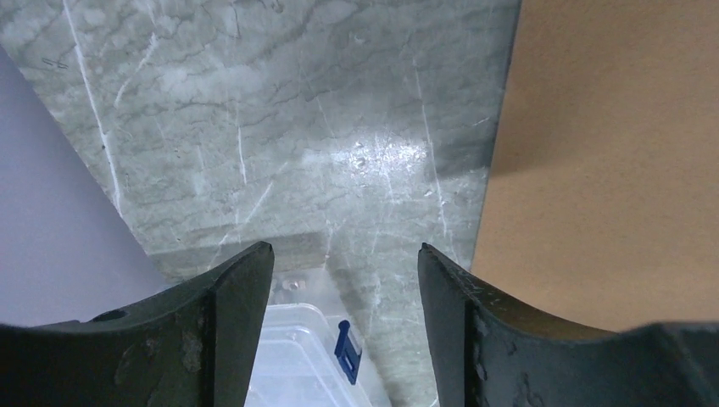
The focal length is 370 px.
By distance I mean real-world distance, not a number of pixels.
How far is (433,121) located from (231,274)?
0.101 meters

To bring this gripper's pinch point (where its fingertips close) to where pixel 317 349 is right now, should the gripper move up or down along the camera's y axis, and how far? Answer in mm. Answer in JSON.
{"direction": "down", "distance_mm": 56}

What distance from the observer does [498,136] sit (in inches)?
6.03

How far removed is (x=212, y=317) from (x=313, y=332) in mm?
102

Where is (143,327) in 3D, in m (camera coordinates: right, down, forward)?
(-0.038, 0.022, 0.064)

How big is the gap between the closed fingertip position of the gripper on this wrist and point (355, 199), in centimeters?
4.1

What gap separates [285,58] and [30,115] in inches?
5.75

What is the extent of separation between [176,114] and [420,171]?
11.9 cm

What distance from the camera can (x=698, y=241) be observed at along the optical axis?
16.5 cm

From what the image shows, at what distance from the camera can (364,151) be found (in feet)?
0.553

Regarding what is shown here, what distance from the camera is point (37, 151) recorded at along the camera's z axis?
0.645 ft

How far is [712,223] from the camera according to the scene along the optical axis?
0.521ft

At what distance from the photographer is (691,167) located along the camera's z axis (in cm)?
14.7

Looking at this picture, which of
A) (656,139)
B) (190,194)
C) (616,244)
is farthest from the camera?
(190,194)

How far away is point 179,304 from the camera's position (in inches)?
3.24

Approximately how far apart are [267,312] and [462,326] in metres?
0.130

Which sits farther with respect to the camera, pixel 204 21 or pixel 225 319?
pixel 204 21

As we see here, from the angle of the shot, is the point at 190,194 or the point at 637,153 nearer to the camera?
the point at 637,153

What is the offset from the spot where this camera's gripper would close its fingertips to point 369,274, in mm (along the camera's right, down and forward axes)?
(12, 22, 64)

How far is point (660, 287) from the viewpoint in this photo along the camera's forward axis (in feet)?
0.600

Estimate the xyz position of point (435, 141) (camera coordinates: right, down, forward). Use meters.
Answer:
(0.034, -0.028, 0.160)

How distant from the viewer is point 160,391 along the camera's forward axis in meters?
0.067

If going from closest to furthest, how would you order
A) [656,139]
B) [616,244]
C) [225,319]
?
[225,319], [656,139], [616,244]

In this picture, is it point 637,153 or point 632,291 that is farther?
point 632,291

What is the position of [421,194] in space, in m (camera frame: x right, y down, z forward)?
(0.030, -0.005, 0.177)

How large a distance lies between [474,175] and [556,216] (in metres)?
0.045

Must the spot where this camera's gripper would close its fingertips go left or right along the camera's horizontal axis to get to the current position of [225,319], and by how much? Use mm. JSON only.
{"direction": "left", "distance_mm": 29}
